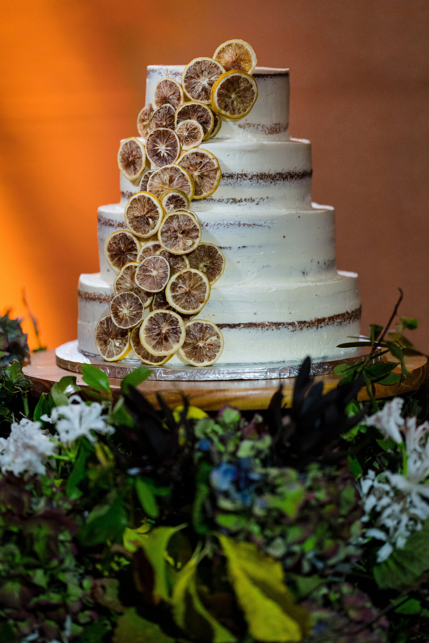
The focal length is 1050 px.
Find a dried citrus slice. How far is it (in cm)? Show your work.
Position in the image: (202, 171)
Opposite edges: (192, 149), (211, 193)
Apparent size = √((211 − 192)² + (193 − 149)²) = 48 px
Real size ≈ 5.2 cm
Depth = focal length × real size / apparent size = 1050 × 5.2 / 48 = 113.8 cm
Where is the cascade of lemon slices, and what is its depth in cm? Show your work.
Position in the image: (169, 217)
Opposite edges: (144, 361), (223, 42)
Apparent size = √((223 − 144)² + (361 − 42)²) = 329 px
Real size ≈ 35.2 cm
Depth = focal length × real size / apparent size = 1050 × 35.2 / 329 = 112.3 cm
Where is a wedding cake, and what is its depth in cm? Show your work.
Position in the image: (252, 242)
Opposite edges: (181, 65), (271, 360)
Apparent size = √((271 − 181)² + (360 − 65)²) = 308 px
Real size ≈ 33.7 cm
Depth = focal length × real size / apparent size = 1050 × 33.7 / 308 = 114.9 cm
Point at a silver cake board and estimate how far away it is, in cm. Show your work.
Position in the image: (205, 373)
Opposite edges: (58, 365), (359, 360)
Apparent size = √((359 − 58)² + (365 − 360)²) = 301 px
Real size ≈ 31.5 cm
Depth = focal length × real size / apparent size = 1050 × 31.5 / 301 = 109.9 cm
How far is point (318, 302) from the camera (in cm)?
114.6
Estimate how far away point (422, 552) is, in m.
0.87
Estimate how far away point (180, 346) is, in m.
1.09
